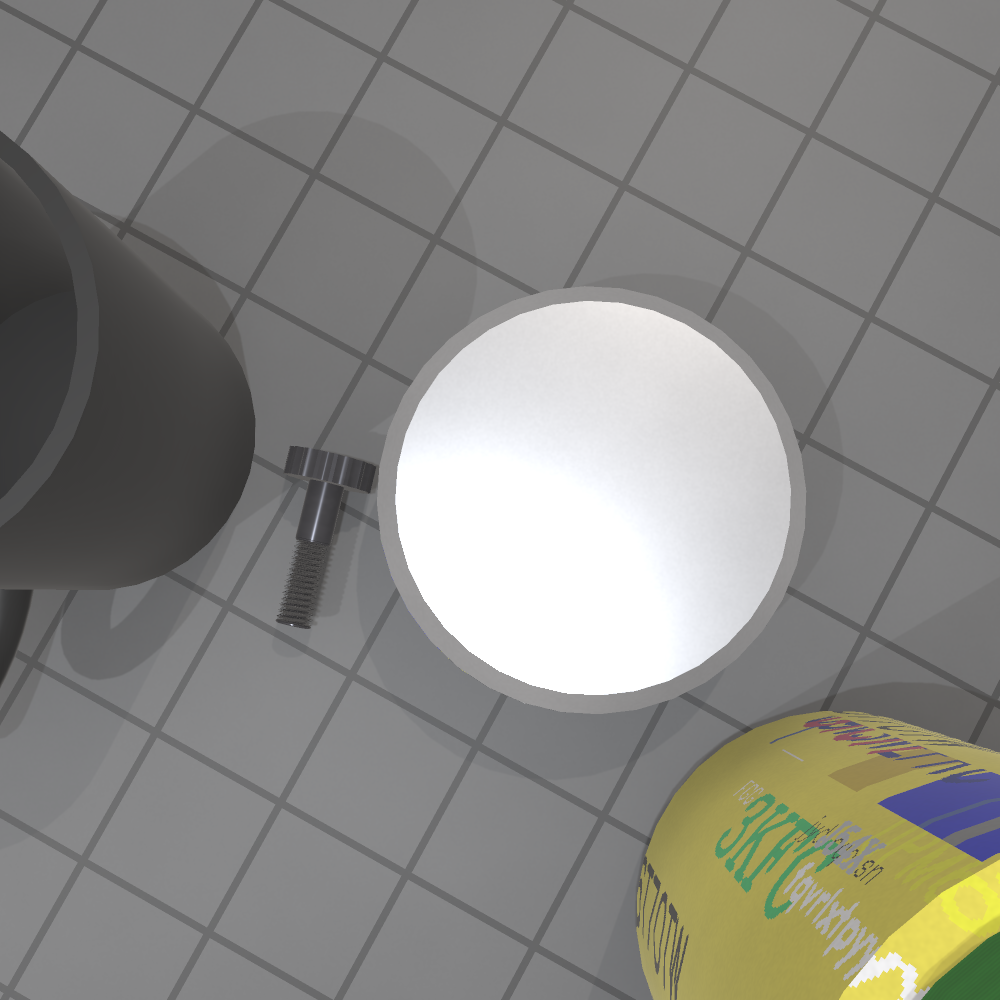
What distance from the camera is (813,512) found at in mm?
262

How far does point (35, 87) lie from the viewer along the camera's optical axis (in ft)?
0.887

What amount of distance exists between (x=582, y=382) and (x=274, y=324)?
7.9cm

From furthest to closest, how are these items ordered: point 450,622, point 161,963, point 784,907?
point 161,963 → point 450,622 → point 784,907

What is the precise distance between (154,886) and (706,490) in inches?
5.80

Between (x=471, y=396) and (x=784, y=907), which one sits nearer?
(x=784, y=907)

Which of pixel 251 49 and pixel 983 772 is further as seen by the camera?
pixel 251 49

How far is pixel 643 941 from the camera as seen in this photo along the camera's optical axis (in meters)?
0.237

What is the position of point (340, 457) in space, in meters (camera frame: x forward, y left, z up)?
(0.245, 0.033, 0.009)

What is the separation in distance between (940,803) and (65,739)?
186 mm

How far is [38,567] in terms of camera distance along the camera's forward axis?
190mm

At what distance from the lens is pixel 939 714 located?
25.8 cm

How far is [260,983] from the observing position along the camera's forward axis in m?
0.254

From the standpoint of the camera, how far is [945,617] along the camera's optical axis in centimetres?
26.0

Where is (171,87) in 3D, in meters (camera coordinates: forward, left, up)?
(0.270, 0.076, 0.095)

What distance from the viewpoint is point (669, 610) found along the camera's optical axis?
22.5cm

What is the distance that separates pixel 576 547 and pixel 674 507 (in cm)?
2.1
